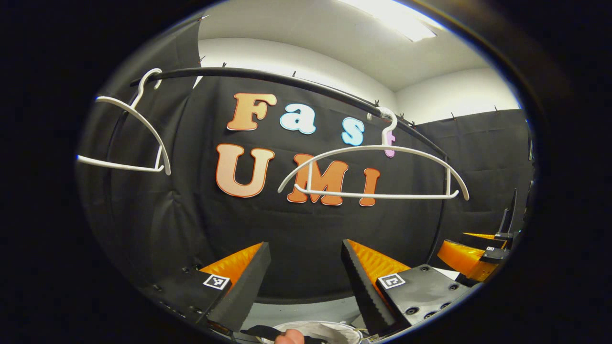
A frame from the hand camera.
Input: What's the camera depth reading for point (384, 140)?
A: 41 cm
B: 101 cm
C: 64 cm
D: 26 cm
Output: D
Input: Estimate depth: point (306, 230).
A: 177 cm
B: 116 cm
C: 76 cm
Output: C
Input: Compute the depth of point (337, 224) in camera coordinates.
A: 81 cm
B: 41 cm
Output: A
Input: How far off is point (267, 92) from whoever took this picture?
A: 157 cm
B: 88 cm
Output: B
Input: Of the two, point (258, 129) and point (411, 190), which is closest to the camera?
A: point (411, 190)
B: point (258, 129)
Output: B
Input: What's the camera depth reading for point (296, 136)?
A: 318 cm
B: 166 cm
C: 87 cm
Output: C
